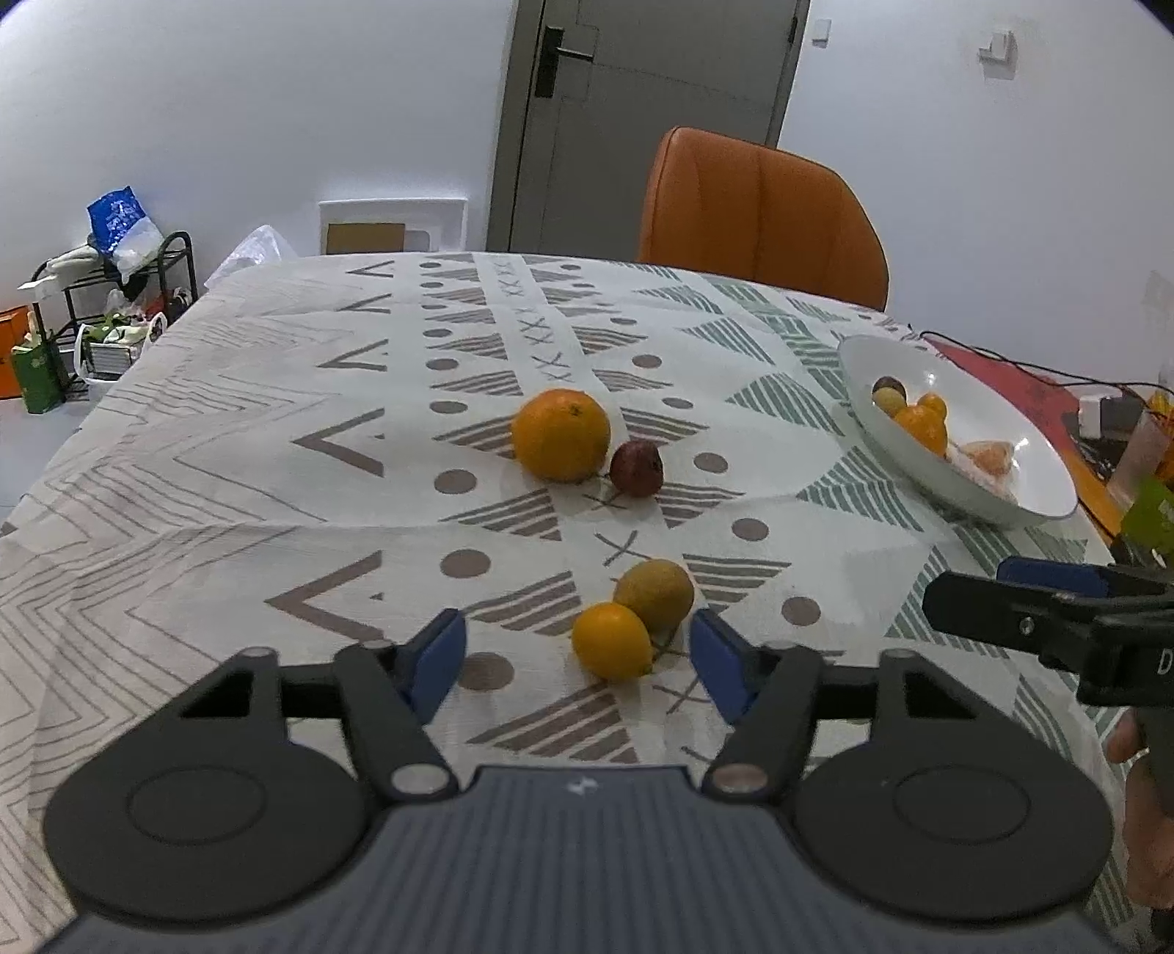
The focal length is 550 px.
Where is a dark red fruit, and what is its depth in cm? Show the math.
Location: (635, 470)
Endpoints: (635, 439), (635, 498)
Apparent size = 498 - 439 = 59 px
Physical size ≈ 2.5 cm
Depth = focal length × physical size / apparent size = 550 × 2.5 / 59 = 23.3 cm
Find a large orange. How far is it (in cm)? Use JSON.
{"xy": [561, 435], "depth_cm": 22.0}
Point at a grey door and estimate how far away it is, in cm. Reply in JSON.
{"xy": [647, 95], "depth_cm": 130.6}
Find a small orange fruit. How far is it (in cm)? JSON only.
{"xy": [612, 638], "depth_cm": 16.2}
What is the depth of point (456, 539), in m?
0.203
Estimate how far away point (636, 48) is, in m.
1.201
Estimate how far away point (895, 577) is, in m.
0.222
